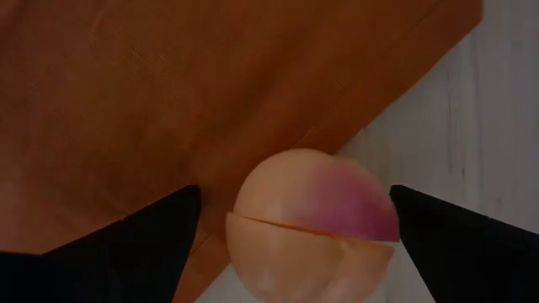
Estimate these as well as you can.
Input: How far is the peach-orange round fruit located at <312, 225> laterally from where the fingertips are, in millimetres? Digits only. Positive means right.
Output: 1
